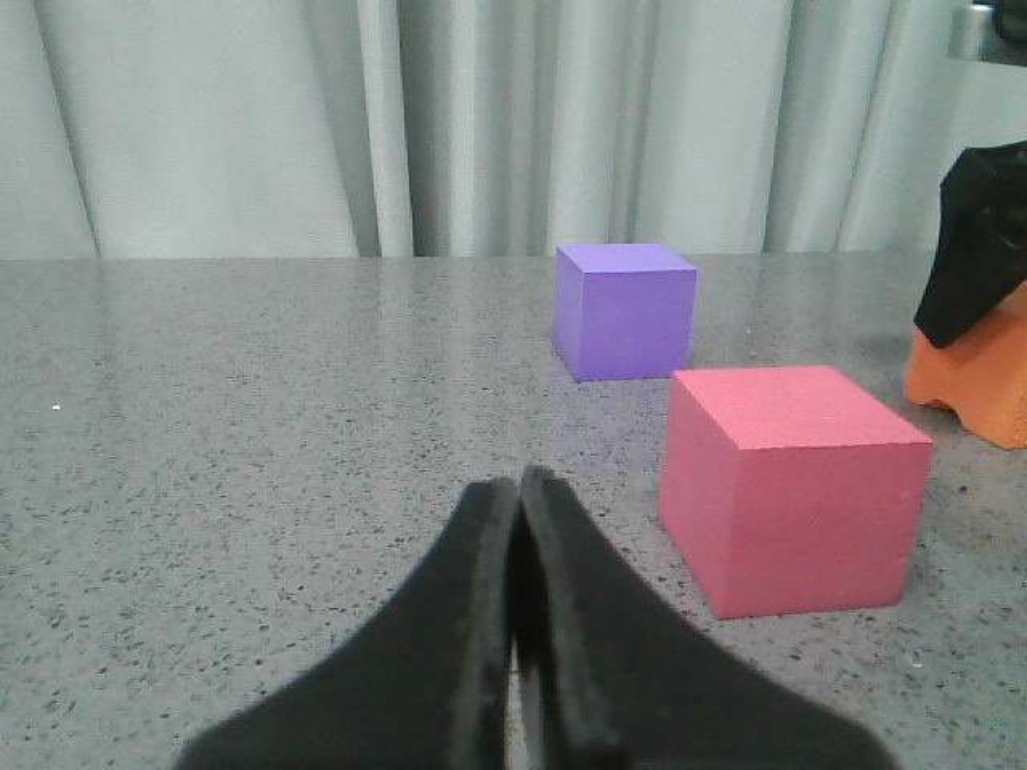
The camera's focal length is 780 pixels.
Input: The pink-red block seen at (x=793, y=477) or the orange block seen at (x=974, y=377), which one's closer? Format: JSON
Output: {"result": "pink-red block"}
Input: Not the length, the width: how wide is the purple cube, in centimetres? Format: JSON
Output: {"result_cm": 8}
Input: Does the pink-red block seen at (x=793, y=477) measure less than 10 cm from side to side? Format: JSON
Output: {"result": true}
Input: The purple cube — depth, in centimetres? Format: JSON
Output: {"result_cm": 40}
